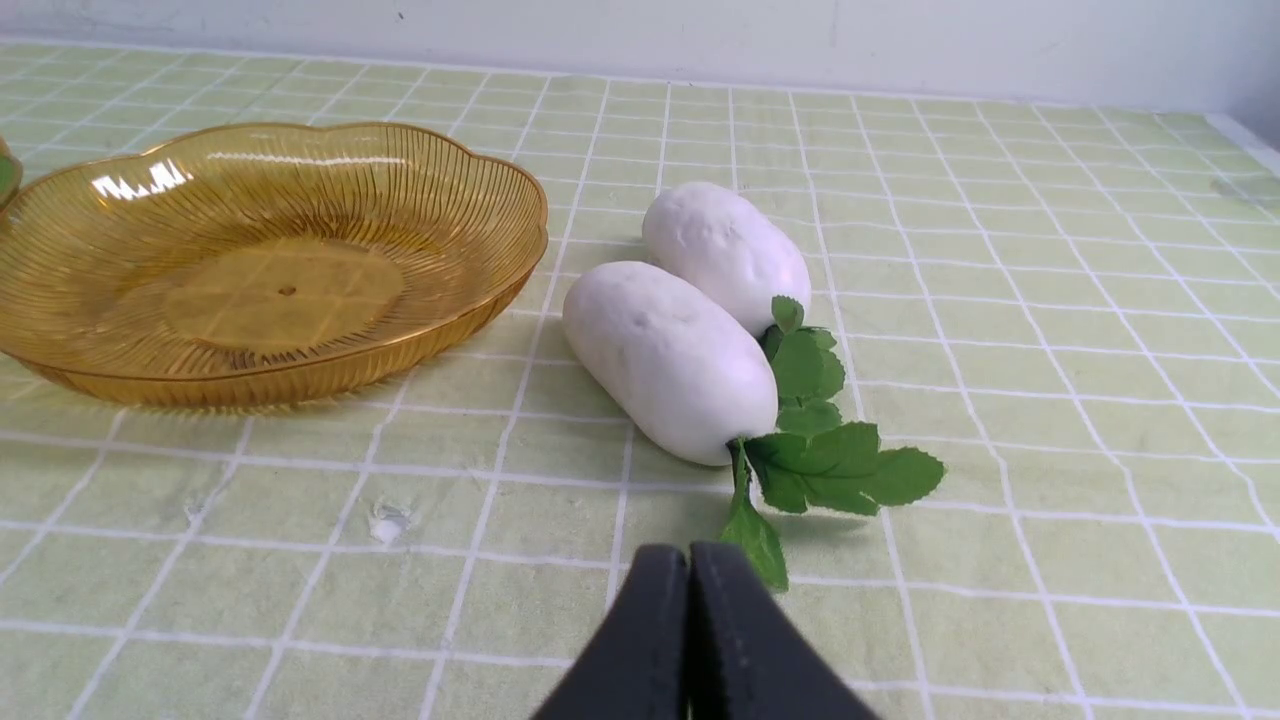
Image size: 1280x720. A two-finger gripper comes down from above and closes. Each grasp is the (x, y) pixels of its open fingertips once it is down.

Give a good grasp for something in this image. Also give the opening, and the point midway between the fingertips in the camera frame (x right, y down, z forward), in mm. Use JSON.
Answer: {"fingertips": [[614, 446], [774, 356]], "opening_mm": 89, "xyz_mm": [16, 8, 350]}

